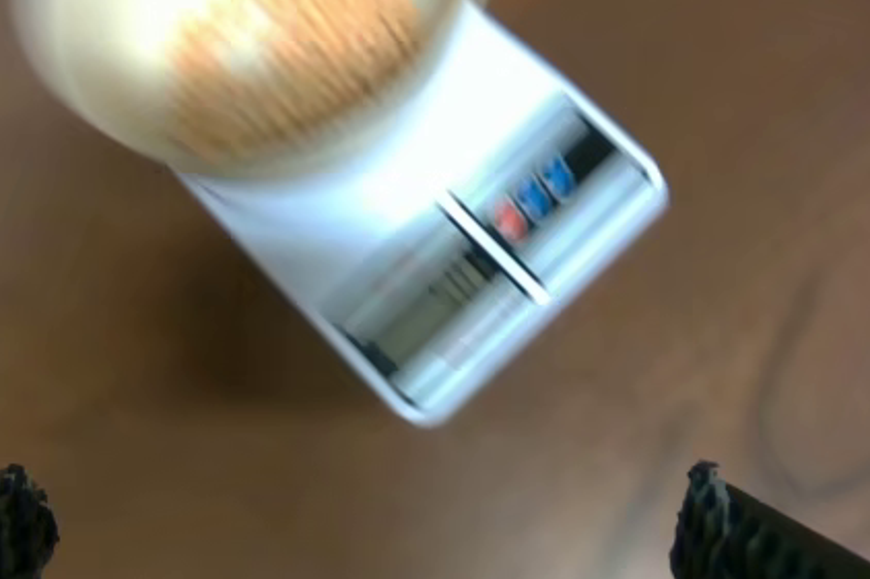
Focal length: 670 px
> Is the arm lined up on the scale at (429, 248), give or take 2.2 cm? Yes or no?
No.
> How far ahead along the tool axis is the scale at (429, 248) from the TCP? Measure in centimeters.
Still 19.4 cm.
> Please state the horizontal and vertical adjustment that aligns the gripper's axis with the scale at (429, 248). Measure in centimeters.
Move 2.7 cm to the right and 4.2 cm down.
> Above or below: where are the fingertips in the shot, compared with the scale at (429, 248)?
The fingertips appear below the scale at (429, 248) in the shot.
